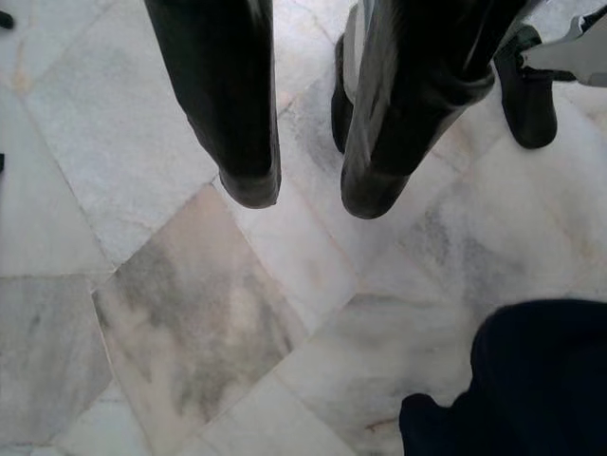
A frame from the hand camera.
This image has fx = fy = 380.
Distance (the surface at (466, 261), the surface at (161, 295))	518 mm.
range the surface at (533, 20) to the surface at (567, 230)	340 mm.
